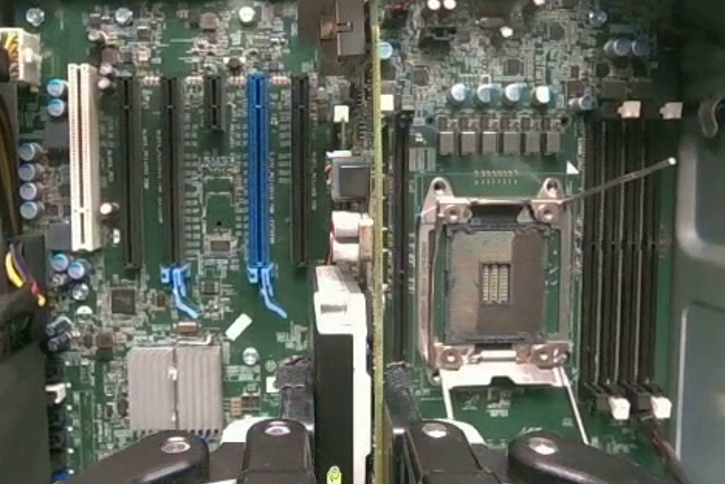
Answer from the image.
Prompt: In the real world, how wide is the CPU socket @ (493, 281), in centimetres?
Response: roughly 7.7 centimetres

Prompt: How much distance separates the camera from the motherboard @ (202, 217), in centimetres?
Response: Roughly 29.4 centimetres from the viewpoint.

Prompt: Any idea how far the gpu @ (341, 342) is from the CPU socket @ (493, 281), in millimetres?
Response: I'd say 195 millimetres.

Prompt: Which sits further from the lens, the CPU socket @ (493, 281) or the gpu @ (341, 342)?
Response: It's the CPU socket.

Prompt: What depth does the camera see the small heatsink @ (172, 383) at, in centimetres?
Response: Somewhere near 29.1 centimetres.

